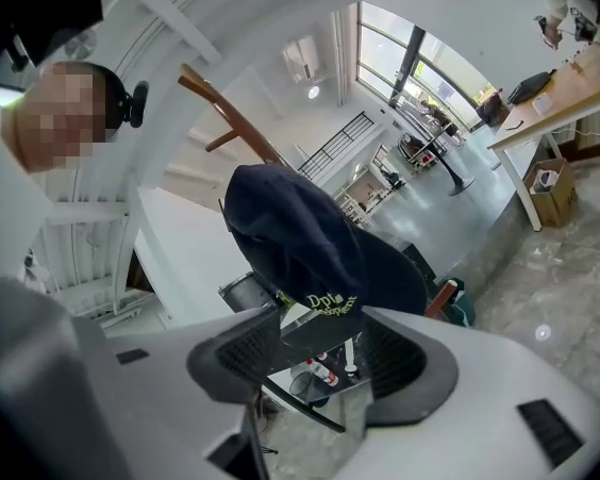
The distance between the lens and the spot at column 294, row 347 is 0.61 meters.
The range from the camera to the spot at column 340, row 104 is 4.82 meters.
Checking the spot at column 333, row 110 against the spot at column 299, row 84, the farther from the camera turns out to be the spot at column 333, row 110.
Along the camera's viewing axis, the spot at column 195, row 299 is 1.25 meters out.
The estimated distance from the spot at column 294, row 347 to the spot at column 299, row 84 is 6.15 meters.
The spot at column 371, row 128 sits 4.55 meters from the camera.
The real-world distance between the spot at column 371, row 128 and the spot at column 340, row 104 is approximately 1.60 meters.
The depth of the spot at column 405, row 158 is 4.31 meters.
